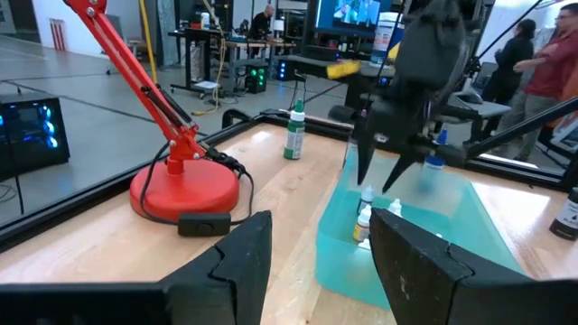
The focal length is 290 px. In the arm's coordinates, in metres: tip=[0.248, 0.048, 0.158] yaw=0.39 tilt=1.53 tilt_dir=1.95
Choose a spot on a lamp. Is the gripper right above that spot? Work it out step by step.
Lamp: pixel (185, 188)
Where the gripper would land: below the image
Gap right in the image: about -0.136 m
Gap up in the image: about 0.263 m
Image right, in the arm's axes = (cos(yaw), sin(yaw)) = (cos(0.39), sin(0.39)) = (0.925, 0.380)
Image up, in the arm's axes = (-sin(yaw), cos(yaw)) = (-0.380, 0.925)
Move = gap right * image right + gap up * image up = -0.136 * (0.925, 0.380) + 0.263 * (-0.380, 0.925) = (-0.226, 0.192) m
Target = tip + move = (0.248, 0.048) + (-0.226, 0.192) = (0.022, 0.240) m
Distance to move = sqrt((-0.226)^2 + 0.192^2) = 0.297 m
Lined up (within 0.02 m)? 0.297 >= 0.02, so no
